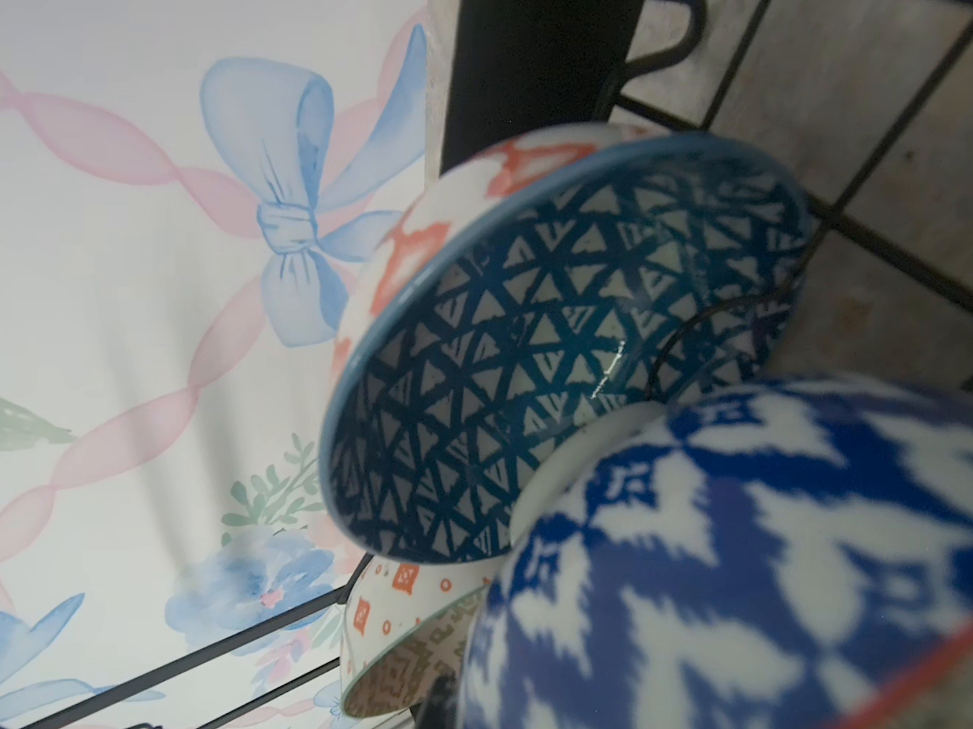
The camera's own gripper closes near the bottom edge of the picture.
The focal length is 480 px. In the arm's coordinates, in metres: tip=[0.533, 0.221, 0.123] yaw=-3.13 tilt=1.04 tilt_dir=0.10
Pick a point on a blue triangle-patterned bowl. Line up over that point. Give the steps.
Blue triangle-patterned bowl: at (546, 356)
Going straight down, the gripper lands at: (763, 525)
Offset right in the image ≈ -0.052 m
Offset up in the image ≈ 0.039 m
Image right, in the arm's axes = (cos(yaw), sin(yaw)) = (cos(-3.13), sin(-3.13)) = (-1.000, -0.012)
Image up, in the arm's axes = (-sin(yaw), cos(yaw)) = (0.012, -1.000)
Move = offset right × image right + offset up × image up = -0.052 × (-1.000, -0.012) + 0.039 × (0.012, -1.000) = (0.052, -0.038) m
New position = tip + move = (0.533, 0.221) + (0.052, -0.038) = (0.585, 0.183) m
Distance to move = √(0.052² + (-0.038)²) = 0.064 m
Lined up before the move (within 0.02 m)? 0.064 ≥ 0.02, so no
